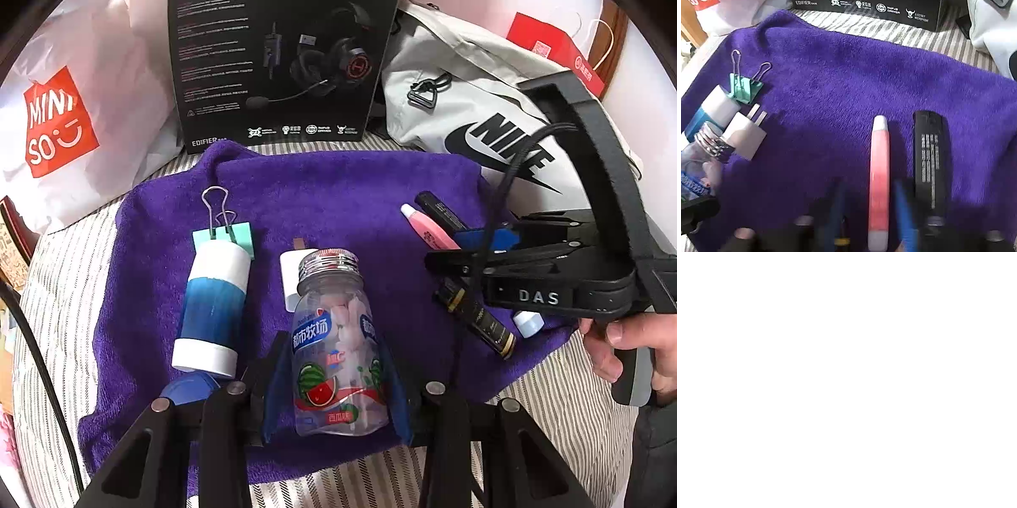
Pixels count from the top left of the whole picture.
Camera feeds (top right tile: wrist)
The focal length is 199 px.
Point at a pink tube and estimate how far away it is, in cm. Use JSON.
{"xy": [879, 181], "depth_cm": 11.6}
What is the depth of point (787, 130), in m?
0.155
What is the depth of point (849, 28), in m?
0.210
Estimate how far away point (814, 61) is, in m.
0.173
